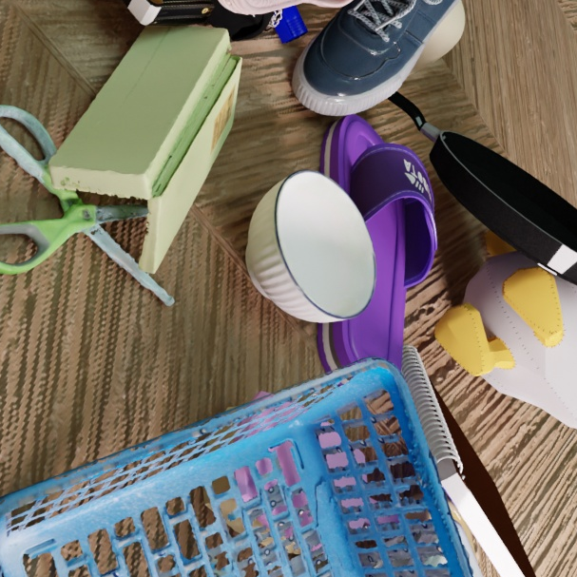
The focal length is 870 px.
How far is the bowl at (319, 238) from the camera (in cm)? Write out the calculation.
Edge pixels: (310, 170), (310, 323)
Physical size parallel to the image plane ≈ 11.7 cm
Size in the image = 323 − 170 = 153 px
Depth = focal length × physical size ÷ size in the image = 870 × 11.7 ÷ 153 = 66.5 cm
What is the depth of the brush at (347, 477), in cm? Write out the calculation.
Edge pixels: (211, 482), (428, 480)
Physical size parallel to the image plane ≈ 15.5 cm
Size in the image = √((428 − 211)² + (482 − 480)²) = 217 px
Depth = focal length × physical size ÷ size in the image = 870 × 15.5 ÷ 217 = 62.1 cm
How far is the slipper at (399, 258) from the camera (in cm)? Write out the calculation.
Edge pixels: (353, 114), (348, 365)
Physical size parallel to the image plane ≈ 21.9 cm
Size in the image = √((353 − 348)² + (365 − 114)²) = 251 px
Depth = focal length × physical size ÷ size in the image = 870 × 21.9 ÷ 251 = 75.9 cm
